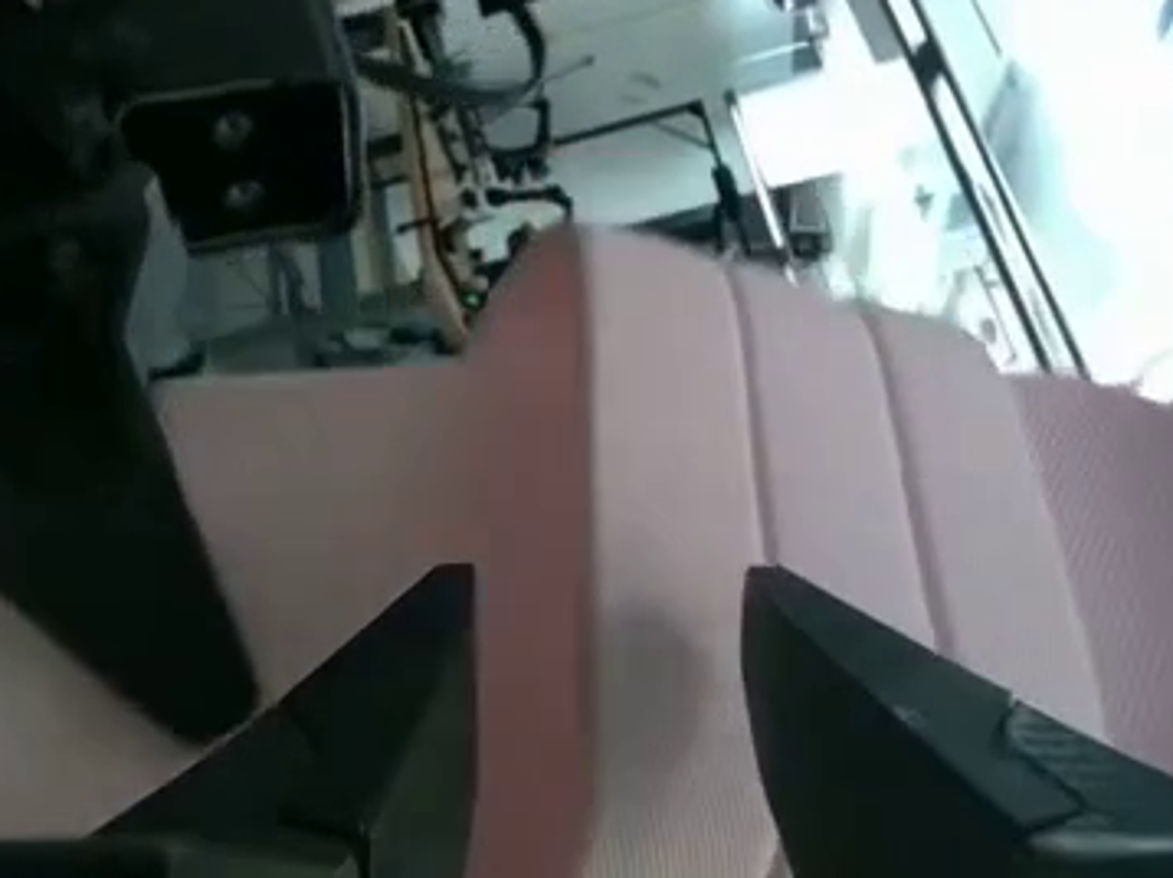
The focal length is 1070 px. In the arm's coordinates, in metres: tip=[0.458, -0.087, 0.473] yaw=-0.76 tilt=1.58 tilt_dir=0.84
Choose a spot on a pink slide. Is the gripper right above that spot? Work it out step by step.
Pink slide: pixel (1118, 591)
Where the gripper would land: (595, 620)
Offset right in the picture ≈ 0.030 m
Offset up in the picture ≈ 0.025 m
Picture right, in the arm's axes = (cos(yaw), sin(yaw)) = (cos(-0.76), sin(-0.76)) = (0.725, -0.689)
Picture up, in the arm's axes = (-sin(yaw), cos(yaw)) = (0.689, 0.725)
Move = offset right × picture right + offset up × picture up = 0.030 × (0.725, -0.689) + 0.025 × (0.689, 0.725) = (0.039, -0.003) m
Goal = tip + move = (0.458, -0.087) + (0.039, -0.003) = (0.497, -0.090) m
Distance to move = √(0.039² + (-0.003)²) = 0.039 m
Lined up (within 0.02 m)? 0.039 ≥ 0.02, so no
